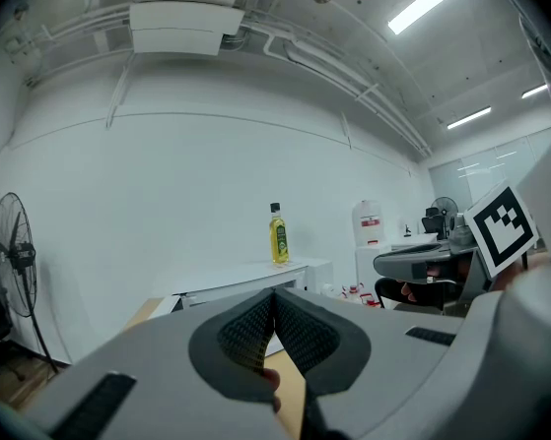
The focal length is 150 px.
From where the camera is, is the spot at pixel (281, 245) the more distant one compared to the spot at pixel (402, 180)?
No.

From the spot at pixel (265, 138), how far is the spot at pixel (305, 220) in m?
0.80 metres.

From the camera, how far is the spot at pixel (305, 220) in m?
1.26 metres.

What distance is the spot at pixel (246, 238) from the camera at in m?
1.02 metres.

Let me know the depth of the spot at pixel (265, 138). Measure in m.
1.21 metres.

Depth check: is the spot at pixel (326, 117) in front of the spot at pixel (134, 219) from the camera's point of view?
No.

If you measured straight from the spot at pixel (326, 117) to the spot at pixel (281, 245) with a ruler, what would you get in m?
1.96 metres.

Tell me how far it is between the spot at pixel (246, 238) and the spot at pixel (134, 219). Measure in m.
0.76 metres.

